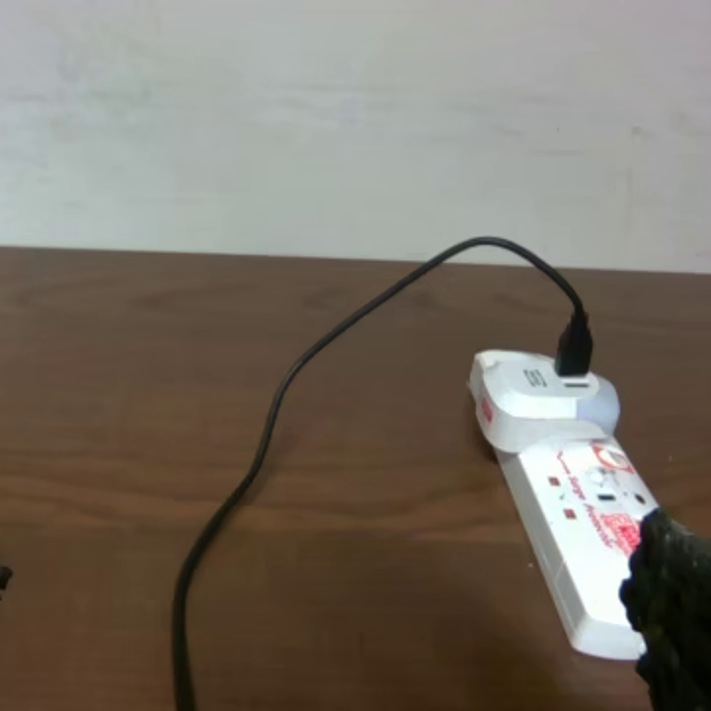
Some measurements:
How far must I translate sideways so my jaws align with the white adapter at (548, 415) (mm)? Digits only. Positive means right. +129
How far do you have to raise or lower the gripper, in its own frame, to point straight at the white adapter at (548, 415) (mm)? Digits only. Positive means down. +95
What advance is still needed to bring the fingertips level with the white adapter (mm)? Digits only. 215
